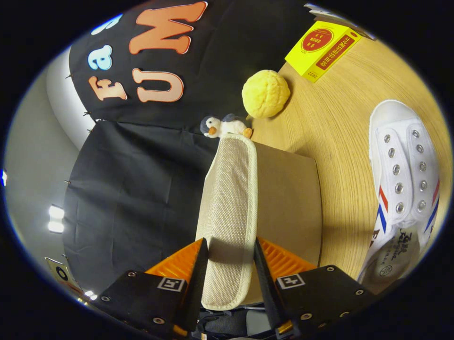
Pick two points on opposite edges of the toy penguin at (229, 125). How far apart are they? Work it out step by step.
Real size ≈ 18.6 cm
Edges: (200, 125), (246, 126)
Size in the image = √((246 − 200)² + (126 − 125)²) = 46 px
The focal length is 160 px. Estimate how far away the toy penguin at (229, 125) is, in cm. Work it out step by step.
Distance = focal length × real size / size in the image = 160 × 18.6 / 46 = 64.7 cm
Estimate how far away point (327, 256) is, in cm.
16.0
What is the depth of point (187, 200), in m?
0.995
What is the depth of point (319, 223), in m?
0.198
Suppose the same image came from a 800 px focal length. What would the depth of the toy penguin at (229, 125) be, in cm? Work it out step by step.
Distance = focal length × real size / size in the image = 800 × 18.6 / 46 = 323.5 cm
